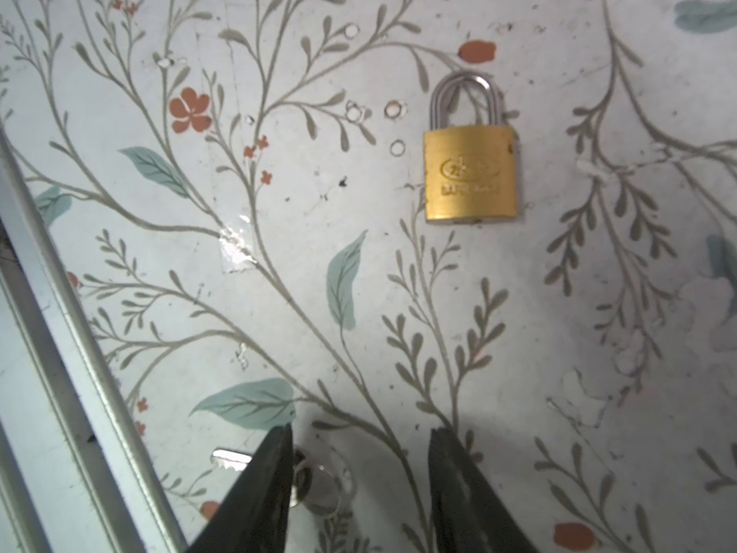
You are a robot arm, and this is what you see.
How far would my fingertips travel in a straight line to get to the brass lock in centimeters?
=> Close to 8.1 cm.
